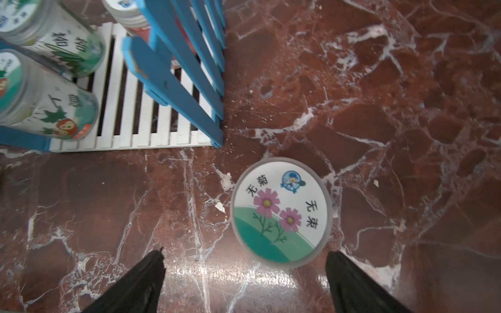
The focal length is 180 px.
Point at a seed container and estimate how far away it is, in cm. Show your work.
Position in the image: (281, 210)
Edges: (232, 198), (331, 227)
Size in pixels = √((331 − 232)² + (227 − 198)²) = 103 px
Actual size ≈ 8.3 cm
Depth = focal length × actual size ÷ size in pixels = 180 × 8.3 ÷ 103 = 14.5 cm
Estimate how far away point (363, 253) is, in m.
0.206
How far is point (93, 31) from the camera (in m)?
0.284
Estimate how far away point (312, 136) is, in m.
0.237
